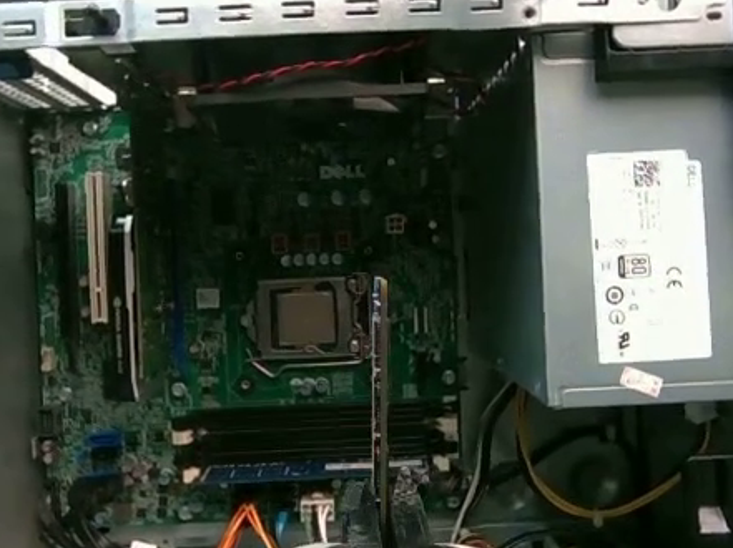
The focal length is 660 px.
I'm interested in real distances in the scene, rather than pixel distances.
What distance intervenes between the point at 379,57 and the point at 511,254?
106 millimetres

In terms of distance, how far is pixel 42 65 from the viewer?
28.7 cm

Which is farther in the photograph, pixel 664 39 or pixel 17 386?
pixel 17 386

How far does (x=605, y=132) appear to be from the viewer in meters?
0.246

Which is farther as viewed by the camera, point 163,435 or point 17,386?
point 163,435

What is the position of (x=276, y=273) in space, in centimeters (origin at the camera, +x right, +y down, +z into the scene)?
(-5.2, -0.1, 38.2)

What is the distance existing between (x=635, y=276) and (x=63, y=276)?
301 mm

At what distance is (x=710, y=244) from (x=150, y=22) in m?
0.218

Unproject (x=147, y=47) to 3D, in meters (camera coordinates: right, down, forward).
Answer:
(-0.079, -0.082, 0.231)

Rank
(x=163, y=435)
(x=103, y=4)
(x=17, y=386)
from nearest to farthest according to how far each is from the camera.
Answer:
1. (x=103, y=4)
2. (x=17, y=386)
3. (x=163, y=435)

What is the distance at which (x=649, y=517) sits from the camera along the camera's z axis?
0.389 metres

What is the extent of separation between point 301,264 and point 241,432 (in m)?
0.102

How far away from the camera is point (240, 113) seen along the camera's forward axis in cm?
27.9

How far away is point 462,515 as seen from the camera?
0.381 m

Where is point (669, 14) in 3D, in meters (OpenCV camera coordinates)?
(0.107, -0.092, 0.233)

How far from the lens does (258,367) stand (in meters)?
0.382

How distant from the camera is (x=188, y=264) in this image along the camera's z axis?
38.1 cm

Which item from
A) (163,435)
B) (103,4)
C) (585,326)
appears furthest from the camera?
(163,435)

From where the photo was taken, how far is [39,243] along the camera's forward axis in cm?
37.5

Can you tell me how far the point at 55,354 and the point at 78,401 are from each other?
3.0 cm

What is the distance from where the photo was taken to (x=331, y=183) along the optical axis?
15.08 inches

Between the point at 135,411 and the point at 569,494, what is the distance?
0.262m

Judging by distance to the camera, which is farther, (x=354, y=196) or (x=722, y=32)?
(x=354, y=196)
